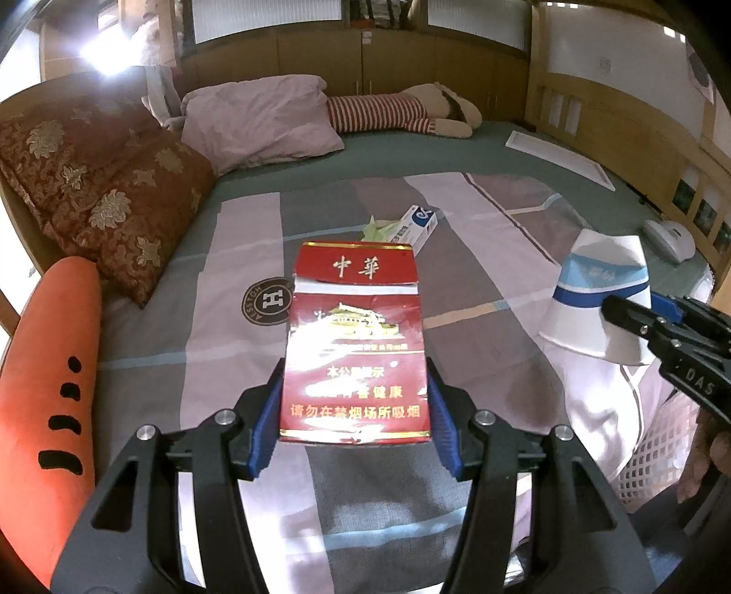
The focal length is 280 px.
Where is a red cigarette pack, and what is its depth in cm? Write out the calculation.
Position in the image: (357, 338)
Edges: (287, 342), (424, 344)
Size in the image = √((424 − 287)² + (344 − 342)²) = 137 px
True size ≈ 5.6 cm
Depth = focal length × true size ÷ size in the image = 280 × 5.6 ÷ 137 = 11.4 cm
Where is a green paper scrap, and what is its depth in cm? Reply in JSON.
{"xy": [377, 232], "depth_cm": 37.7}
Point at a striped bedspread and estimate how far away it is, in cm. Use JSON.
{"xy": [479, 274], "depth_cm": 36.8}
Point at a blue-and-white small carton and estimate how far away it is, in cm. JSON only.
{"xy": [417, 226], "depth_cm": 41.3}
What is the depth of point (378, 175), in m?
0.610
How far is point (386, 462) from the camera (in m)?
0.209
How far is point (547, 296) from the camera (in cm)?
33.3
